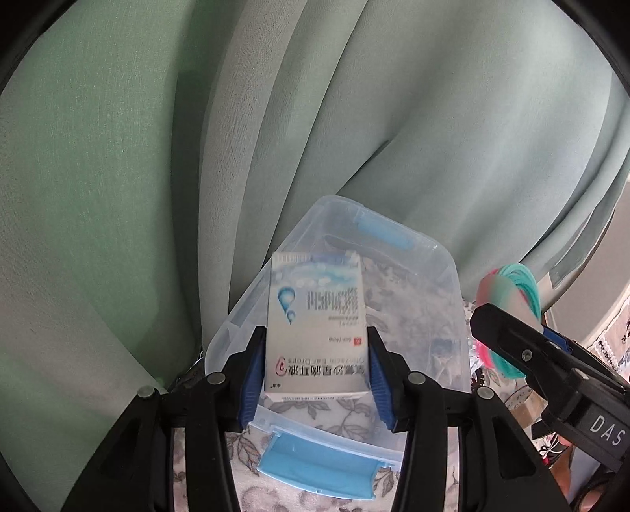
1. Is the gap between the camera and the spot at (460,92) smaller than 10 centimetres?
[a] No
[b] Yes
a
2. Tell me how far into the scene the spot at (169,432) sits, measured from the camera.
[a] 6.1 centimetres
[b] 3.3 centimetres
a
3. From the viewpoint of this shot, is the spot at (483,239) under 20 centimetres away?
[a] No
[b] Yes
a
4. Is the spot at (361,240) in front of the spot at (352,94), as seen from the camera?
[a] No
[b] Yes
a
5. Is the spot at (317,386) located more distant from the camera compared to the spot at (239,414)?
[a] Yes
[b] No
a
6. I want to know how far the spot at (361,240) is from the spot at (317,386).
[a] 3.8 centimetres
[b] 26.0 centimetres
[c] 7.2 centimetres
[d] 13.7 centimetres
b
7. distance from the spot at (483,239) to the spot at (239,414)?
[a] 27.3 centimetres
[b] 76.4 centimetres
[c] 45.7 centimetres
c
